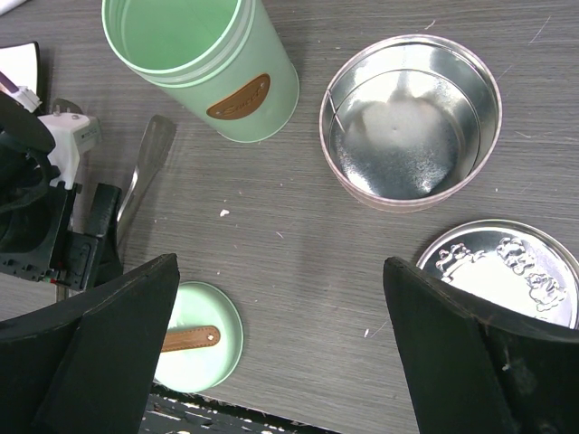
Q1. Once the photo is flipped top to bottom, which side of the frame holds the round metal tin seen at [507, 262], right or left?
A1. right

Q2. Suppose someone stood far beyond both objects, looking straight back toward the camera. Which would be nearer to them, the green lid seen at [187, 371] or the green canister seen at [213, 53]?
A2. the green lid

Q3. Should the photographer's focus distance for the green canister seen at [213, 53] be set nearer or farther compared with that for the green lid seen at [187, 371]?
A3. nearer

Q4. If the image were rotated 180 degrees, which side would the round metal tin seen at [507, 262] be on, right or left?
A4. left

